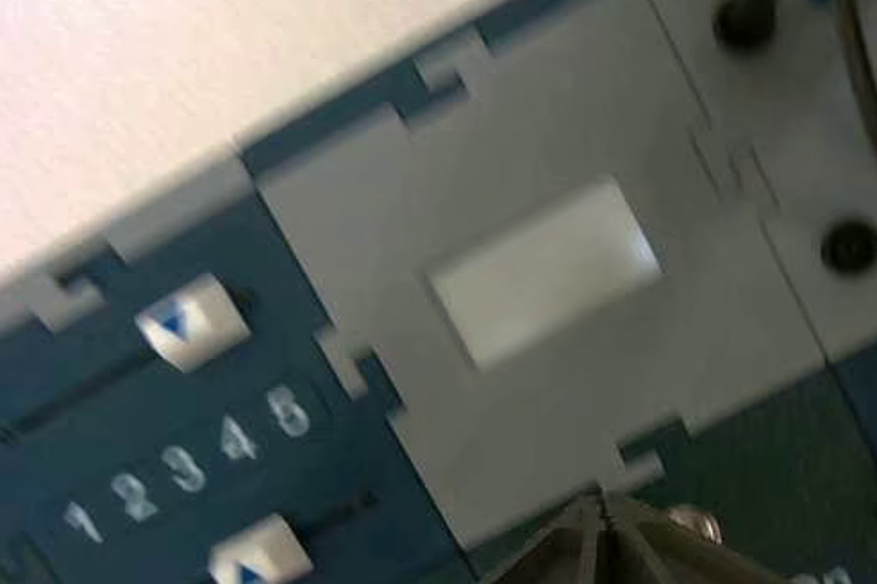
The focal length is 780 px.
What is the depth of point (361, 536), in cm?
18.9
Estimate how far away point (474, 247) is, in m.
0.180
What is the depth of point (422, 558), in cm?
19.0
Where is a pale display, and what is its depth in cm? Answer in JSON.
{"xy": [543, 292], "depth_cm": 18.1}
